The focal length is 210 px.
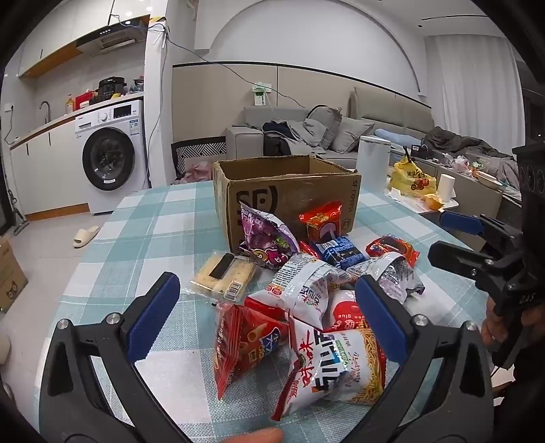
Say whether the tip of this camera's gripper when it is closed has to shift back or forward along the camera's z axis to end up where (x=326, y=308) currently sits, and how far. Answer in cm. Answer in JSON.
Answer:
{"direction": "forward", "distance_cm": 4.7}

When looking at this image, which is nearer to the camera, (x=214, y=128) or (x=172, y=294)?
(x=172, y=294)

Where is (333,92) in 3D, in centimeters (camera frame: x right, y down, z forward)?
(74.7, -134.0, 197.3)

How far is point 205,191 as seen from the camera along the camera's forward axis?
20.54 inches

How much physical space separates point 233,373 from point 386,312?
0.359 feet

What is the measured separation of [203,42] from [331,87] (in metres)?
1.427

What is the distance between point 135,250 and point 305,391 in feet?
1.020

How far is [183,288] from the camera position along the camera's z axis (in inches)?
8.92

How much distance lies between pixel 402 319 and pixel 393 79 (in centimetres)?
322.3

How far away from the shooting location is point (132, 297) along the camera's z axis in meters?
0.202

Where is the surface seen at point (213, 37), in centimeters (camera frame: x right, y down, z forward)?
(-50.7, -166.7, 142.4)

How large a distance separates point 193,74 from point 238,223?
6.554 feet

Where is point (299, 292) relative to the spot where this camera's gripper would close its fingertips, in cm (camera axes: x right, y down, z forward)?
(2.9, 3.3, 4.1)

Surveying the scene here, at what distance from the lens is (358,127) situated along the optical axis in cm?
163.9

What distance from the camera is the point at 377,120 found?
2076 mm

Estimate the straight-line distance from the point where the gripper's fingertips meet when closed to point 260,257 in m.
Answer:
0.112

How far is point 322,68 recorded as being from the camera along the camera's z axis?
1.844 m

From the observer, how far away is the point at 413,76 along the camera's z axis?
6.815ft

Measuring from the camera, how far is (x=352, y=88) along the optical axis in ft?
6.517

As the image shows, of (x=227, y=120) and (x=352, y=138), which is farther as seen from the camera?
(x=227, y=120)

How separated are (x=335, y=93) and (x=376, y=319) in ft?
8.057

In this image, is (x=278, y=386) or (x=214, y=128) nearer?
(x=278, y=386)

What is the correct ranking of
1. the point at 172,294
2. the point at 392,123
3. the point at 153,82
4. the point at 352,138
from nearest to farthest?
1. the point at 172,294
2. the point at 153,82
3. the point at 352,138
4. the point at 392,123

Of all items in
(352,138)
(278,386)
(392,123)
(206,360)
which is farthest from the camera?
(392,123)

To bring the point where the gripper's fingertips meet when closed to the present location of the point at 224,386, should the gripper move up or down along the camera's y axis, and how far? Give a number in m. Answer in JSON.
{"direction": "down", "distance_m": 0.086}

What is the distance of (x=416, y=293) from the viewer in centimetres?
20.4

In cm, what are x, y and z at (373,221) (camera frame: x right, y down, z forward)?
(21.5, 1.6, 38.2)
